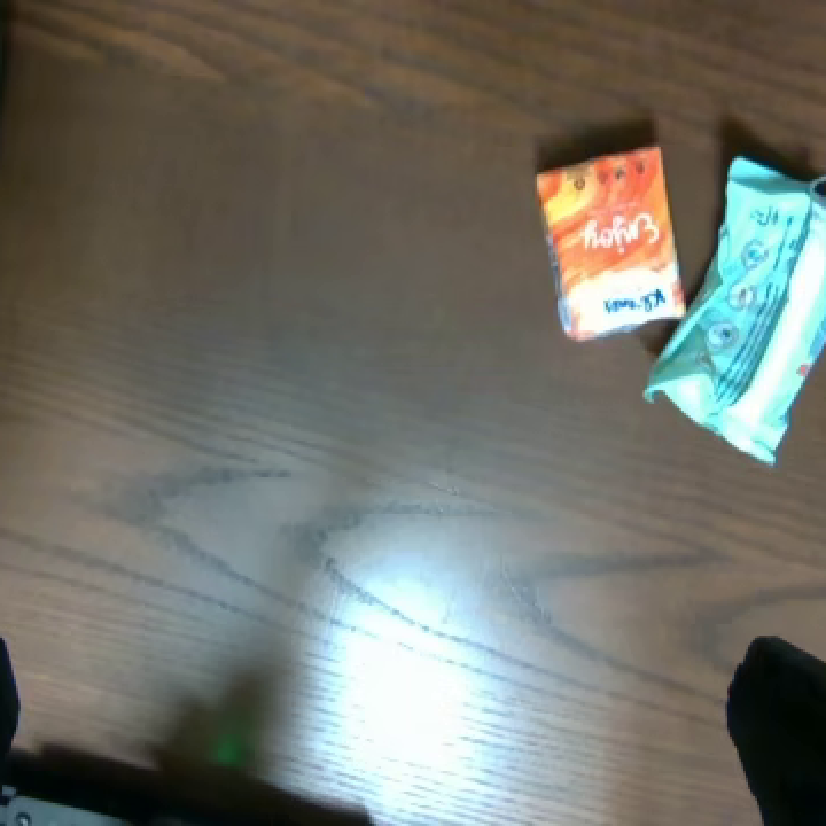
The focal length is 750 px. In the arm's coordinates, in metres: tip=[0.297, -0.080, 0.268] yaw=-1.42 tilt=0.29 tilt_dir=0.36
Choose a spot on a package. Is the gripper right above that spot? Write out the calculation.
Package: pixel (801, 239)
Spot straight below the gripper: (404, 385)
Offset right in the image ≈ 0.171 m
Offset up in the image ≈ 0.070 m
Image right, in the arm's axes = (cos(yaw), sin(yaw)) = (cos(-1.42), sin(-1.42)) = (0.150, -0.989)
Image up, in the arm's axes = (-sin(yaw), cos(yaw)) = (0.989, 0.150)
Move = offset right × image right + offset up × image up = 0.171 × (0.150, -0.989) + 0.070 × (0.989, 0.150) = (0.095, -0.159) m
New position = tip + move = (0.297, -0.080) + (0.095, -0.159) = (0.392, -0.239) m
Length of the move = √(0.095² + (-0.159)²) = 0.185 m
Lined up (within 0.02 m)? 0.185 ≥ 0.02, so no
